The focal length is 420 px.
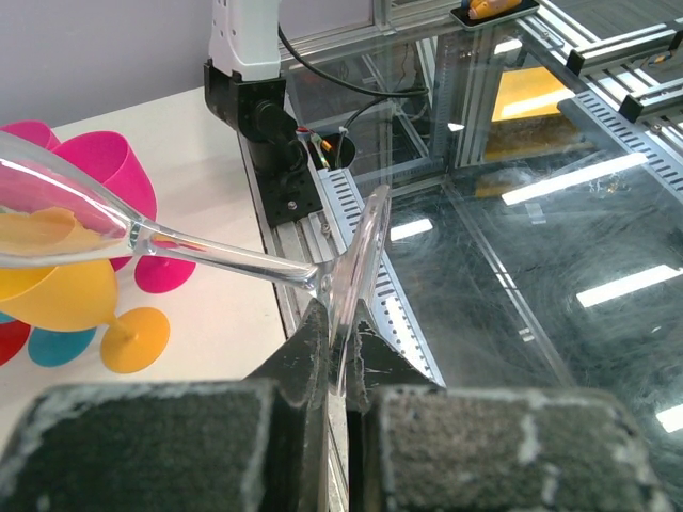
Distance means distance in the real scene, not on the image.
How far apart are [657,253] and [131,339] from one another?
0.565m

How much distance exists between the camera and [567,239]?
455mm

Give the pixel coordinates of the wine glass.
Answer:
(213, 256)

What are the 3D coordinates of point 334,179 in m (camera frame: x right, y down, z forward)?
(-0.013, -0.100, 0.541)

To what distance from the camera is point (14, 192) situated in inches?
5.33

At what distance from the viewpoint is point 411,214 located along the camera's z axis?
0.496 metres

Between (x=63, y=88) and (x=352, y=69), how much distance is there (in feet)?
1.601

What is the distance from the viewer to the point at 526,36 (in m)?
0.688

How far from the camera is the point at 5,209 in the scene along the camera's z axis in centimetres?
13.6

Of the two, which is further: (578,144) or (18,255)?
(578,144)

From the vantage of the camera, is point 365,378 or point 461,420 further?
point 365,378

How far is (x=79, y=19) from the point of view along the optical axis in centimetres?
62.7

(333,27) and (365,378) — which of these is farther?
(333,27)

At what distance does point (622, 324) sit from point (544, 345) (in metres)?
0.079

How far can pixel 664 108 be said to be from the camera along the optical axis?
555 millimetres

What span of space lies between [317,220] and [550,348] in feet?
0.940

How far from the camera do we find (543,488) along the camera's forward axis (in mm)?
29

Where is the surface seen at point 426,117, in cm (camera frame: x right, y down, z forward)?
(11.7, -20.0, 59.5)
